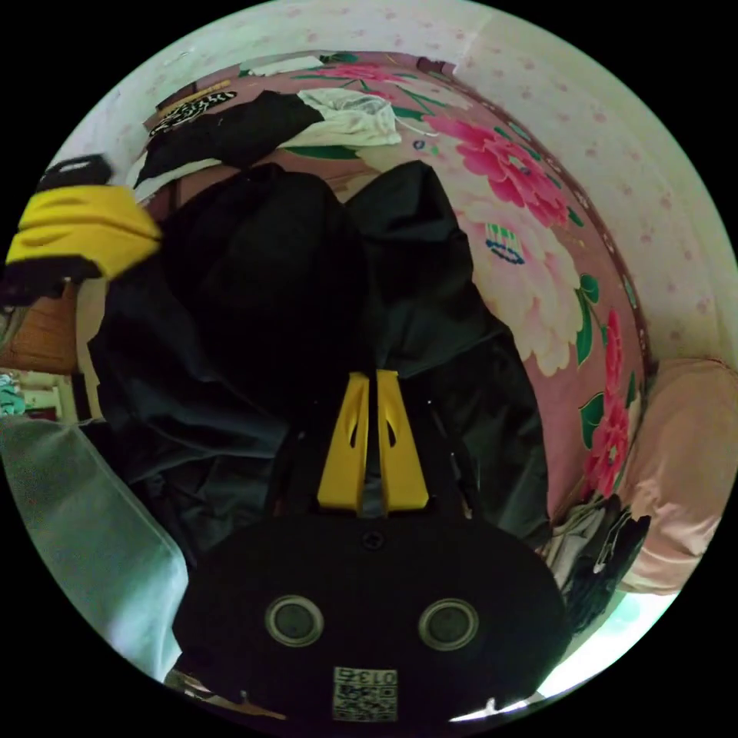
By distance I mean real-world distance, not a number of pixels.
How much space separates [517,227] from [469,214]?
0.489ft

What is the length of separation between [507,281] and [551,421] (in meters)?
0.283

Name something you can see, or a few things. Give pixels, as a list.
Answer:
- hoodie [254,307]

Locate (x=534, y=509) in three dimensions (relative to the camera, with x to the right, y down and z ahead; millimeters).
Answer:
(299, 240, 274)

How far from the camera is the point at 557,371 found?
0.338 meters

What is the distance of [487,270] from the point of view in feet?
1.027

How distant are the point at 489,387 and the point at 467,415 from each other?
0.051 meters

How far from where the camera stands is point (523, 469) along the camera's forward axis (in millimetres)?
264

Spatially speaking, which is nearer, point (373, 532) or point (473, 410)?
point (373, 532)

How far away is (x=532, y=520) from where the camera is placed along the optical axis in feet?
0.895

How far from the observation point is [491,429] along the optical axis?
265 mm

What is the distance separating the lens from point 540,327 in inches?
13.07

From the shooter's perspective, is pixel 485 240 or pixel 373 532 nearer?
pixel 373 532

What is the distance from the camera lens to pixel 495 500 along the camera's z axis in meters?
0.261

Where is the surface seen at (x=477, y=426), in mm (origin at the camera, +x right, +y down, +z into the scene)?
(144, 67, 262)

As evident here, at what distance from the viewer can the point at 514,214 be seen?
351 mm

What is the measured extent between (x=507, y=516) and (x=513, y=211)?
64.0 cm
